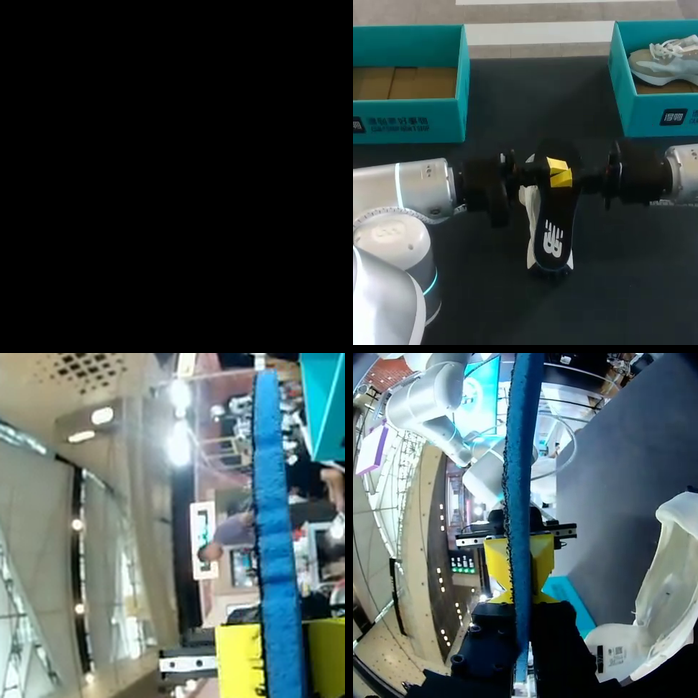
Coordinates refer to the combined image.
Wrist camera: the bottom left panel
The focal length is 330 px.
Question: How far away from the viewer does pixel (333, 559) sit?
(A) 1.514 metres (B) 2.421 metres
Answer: B

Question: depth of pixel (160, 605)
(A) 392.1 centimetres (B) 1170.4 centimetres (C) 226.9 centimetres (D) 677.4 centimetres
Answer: D

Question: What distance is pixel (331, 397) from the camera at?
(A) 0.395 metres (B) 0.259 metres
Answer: A

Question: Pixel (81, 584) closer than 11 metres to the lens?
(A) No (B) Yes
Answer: B

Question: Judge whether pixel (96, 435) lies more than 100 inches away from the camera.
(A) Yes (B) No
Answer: A

